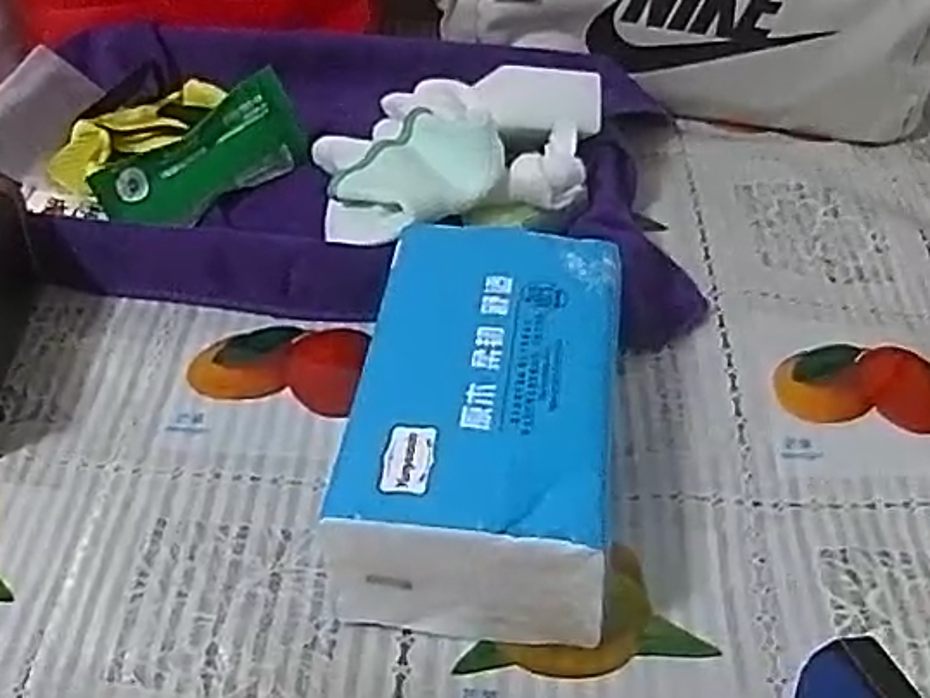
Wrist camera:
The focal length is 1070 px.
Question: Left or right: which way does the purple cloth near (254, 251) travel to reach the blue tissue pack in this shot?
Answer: Right

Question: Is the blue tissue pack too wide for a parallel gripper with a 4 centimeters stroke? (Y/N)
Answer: Y

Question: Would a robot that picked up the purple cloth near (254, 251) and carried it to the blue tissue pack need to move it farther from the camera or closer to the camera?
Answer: Closer

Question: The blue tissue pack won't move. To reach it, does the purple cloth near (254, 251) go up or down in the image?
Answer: Down

